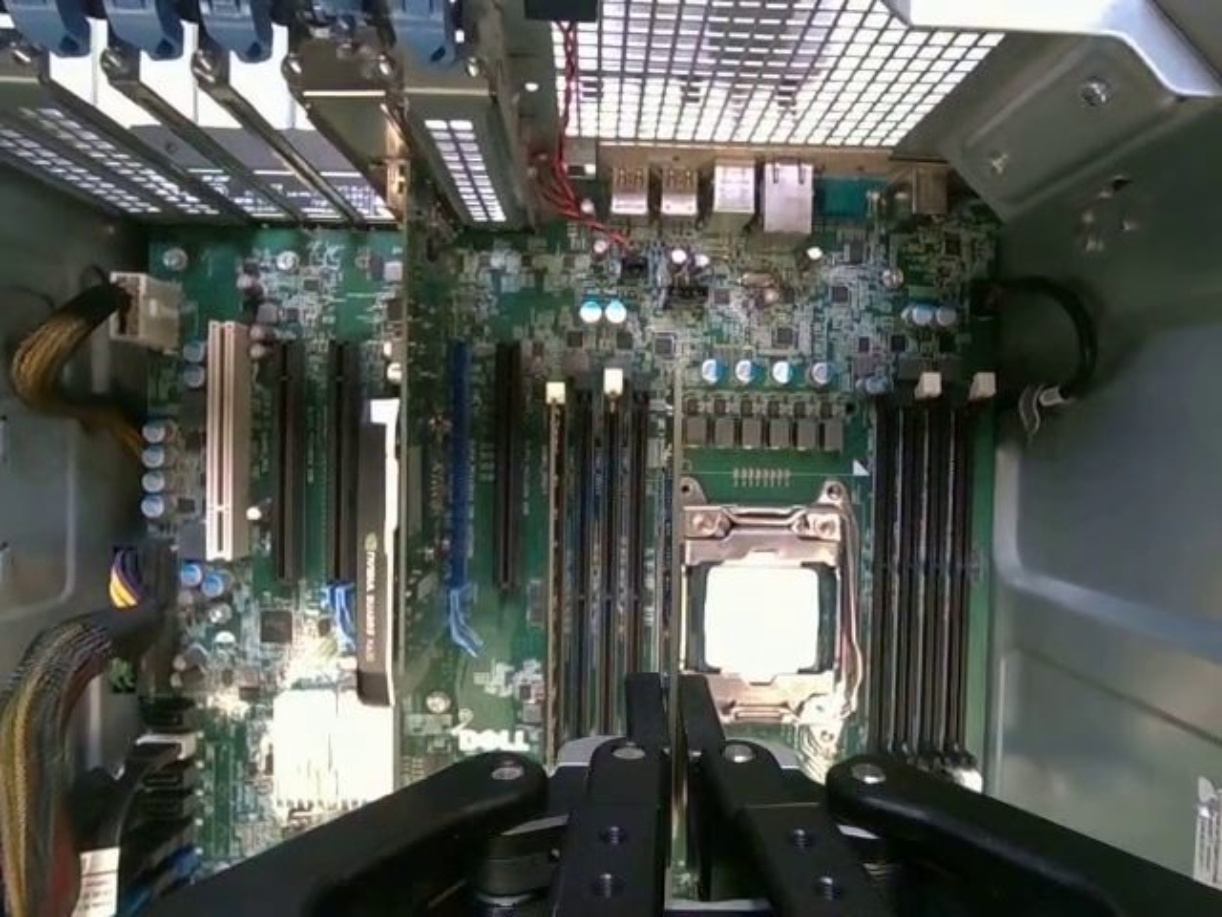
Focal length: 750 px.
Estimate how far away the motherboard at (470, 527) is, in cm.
28.3
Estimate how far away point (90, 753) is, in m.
0.26
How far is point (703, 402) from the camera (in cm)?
28.6
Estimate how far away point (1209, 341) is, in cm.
18.8
